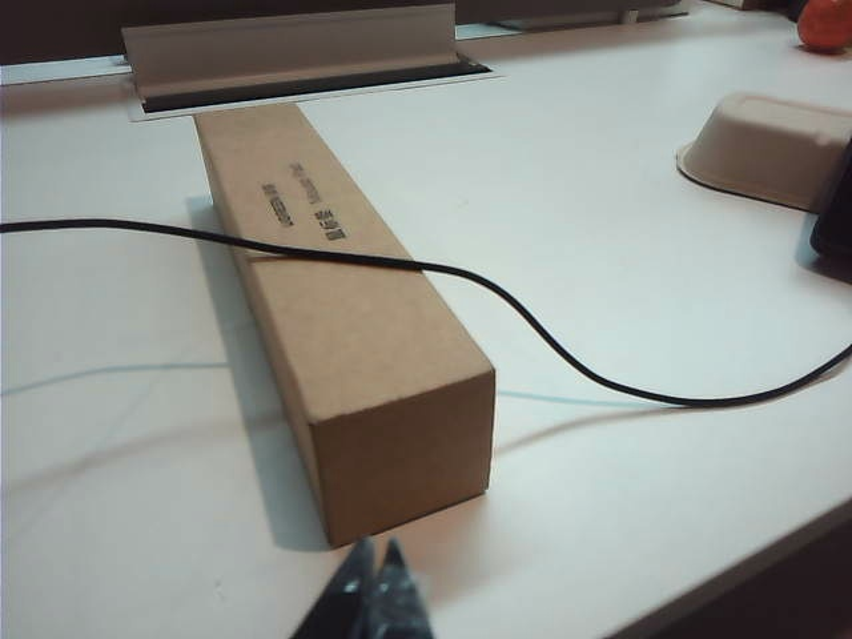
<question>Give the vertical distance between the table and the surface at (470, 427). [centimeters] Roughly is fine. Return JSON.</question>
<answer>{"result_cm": 4}</answer>
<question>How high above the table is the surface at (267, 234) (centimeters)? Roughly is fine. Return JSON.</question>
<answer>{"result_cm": 7}</answer>
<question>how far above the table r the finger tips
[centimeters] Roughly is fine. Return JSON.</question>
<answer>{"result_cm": 12}</answer>
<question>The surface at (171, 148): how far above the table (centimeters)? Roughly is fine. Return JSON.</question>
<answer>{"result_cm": 0}</answer>
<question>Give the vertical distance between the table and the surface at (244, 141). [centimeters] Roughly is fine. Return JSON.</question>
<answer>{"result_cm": 7}</answer>
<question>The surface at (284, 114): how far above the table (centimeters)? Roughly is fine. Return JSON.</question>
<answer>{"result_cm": 7}</answer>
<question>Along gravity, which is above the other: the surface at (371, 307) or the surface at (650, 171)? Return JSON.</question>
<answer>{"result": "surface at (371, 307)"}</answer>
